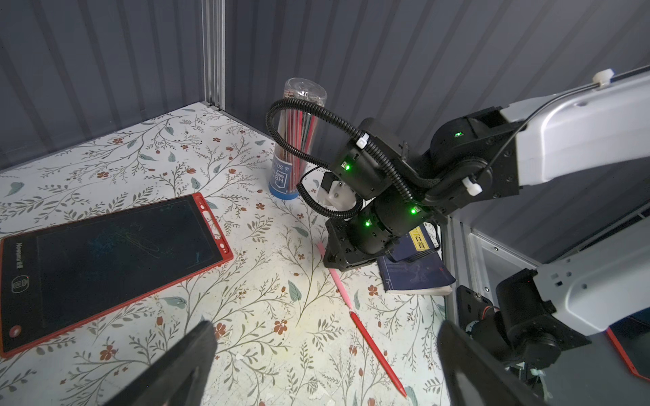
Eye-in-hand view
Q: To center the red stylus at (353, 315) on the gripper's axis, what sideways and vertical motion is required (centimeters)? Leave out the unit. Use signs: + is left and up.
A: [-4.3, -20.9]
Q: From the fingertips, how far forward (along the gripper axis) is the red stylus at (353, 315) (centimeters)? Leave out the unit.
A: 17.3
